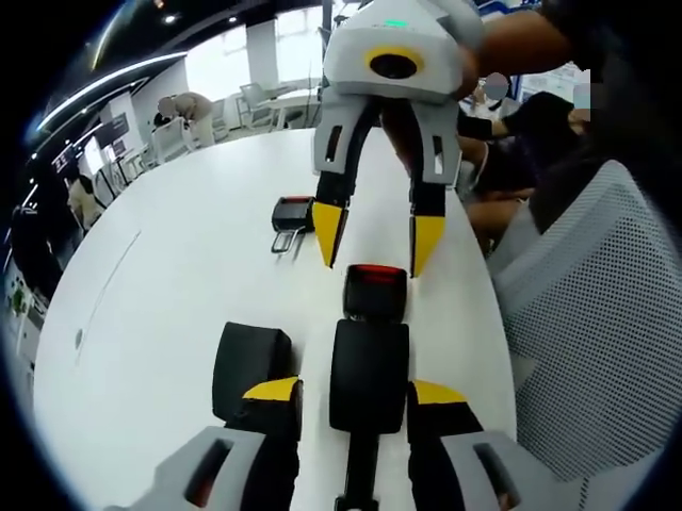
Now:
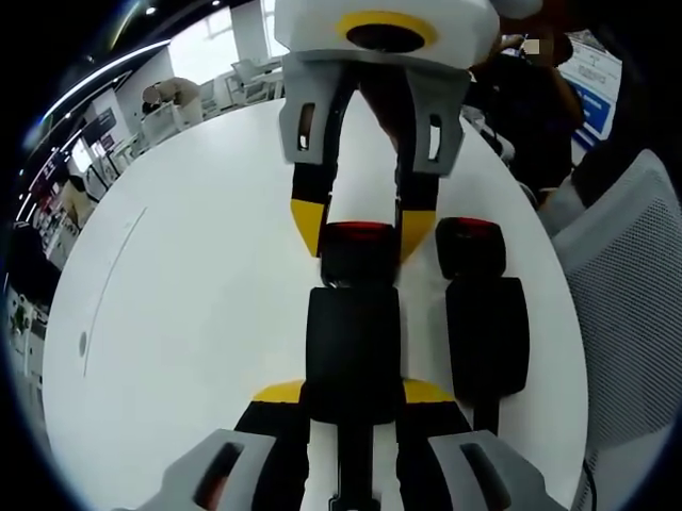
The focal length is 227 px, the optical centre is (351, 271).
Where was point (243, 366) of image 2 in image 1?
[185, 368]
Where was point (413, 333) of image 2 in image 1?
[303, 363]
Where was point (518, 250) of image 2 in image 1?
[438, 294]
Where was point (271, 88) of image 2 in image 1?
[275, 115]
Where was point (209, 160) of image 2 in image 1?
[193, 196]
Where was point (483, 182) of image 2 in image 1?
hidden
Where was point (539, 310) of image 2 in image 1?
[449, 355]
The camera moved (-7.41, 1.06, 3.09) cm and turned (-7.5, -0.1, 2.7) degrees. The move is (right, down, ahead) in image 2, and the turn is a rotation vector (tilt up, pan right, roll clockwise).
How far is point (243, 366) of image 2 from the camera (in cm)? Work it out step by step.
Match in image 1: (185, 368)
Lens distortion: too large to triangulate
Estimated depth ≈ 13.0 cm
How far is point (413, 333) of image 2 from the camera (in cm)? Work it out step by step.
Match in image 1: (303, 363)
Lens distortion: too large to triangulate
Estimated depth ≈ 13.9 cm
